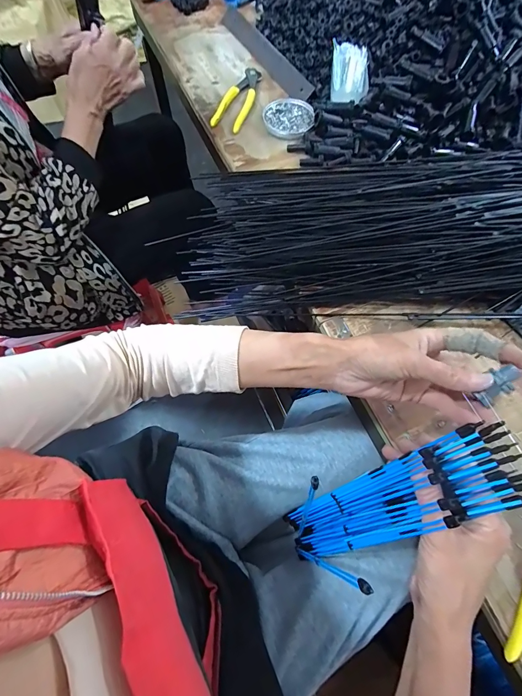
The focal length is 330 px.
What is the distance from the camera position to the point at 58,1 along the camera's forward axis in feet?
4.530

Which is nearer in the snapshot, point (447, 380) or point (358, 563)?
point (447, 380)

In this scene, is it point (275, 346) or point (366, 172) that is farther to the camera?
point (366, 172)

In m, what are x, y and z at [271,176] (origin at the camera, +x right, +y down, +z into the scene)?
(0.016, -0.272, 0.531)

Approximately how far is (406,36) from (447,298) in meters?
0.487

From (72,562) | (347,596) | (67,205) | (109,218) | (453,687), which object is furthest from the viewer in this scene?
(109,218)

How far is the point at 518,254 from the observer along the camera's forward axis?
407mm

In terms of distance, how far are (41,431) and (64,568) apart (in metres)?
0.110

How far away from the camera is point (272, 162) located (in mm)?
549

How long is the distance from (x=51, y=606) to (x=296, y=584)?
1.009 feet

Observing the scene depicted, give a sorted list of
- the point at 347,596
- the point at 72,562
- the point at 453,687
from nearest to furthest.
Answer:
the point at 72,562 < the point at 453,687 < the point at 347,596

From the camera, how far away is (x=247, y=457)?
446mm

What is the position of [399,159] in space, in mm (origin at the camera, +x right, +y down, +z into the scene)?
(221, -299, 531)

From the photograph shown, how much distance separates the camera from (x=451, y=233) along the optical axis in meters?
0.426

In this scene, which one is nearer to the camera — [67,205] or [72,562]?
[72,562]

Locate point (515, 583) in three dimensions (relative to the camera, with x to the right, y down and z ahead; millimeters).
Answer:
(247, 229, 324)

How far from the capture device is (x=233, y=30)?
684mm

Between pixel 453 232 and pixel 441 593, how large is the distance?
39.2 centimetres

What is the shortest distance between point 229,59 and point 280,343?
657 mm

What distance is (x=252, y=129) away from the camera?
1.895ft

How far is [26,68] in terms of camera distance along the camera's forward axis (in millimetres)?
599

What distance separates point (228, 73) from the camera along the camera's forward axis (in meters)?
0.647

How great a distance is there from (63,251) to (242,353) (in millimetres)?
394
